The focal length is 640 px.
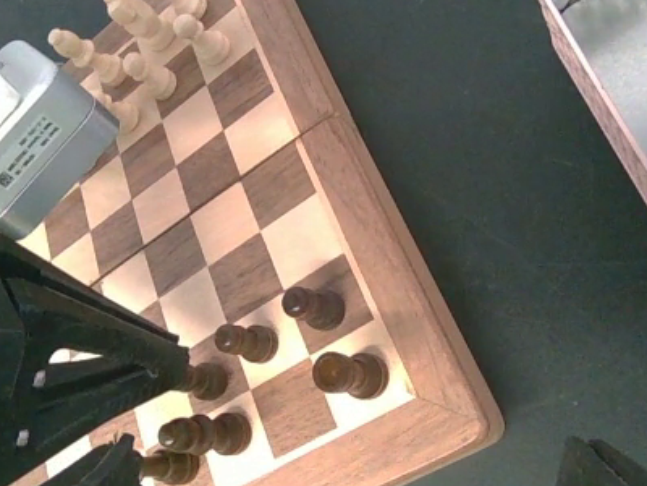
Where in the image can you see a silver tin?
[630,109]

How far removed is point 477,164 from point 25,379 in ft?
0.598

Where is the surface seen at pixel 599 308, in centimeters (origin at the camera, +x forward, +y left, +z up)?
(22.3, -9.8, -2.3)

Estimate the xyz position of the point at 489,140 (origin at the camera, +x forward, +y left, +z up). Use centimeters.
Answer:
(25.9, -6.8, 4.2)

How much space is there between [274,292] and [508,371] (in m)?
0.098

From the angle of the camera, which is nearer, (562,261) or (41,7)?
(562,261)

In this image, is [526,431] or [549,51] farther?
[549,51]

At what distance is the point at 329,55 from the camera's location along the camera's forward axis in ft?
1.018

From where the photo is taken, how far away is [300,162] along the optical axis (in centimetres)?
27.1

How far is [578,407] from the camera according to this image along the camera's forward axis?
218 mm

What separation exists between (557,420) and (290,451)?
9.9 centimetres

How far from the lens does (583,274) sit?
0.228 meters

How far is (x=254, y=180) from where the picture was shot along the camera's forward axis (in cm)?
28.1

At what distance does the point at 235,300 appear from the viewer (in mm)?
271

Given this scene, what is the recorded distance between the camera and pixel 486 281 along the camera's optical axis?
0.805 feet

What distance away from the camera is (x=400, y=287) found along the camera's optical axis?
0.772 feet

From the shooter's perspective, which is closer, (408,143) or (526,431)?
(526,431)

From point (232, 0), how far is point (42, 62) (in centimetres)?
18.1
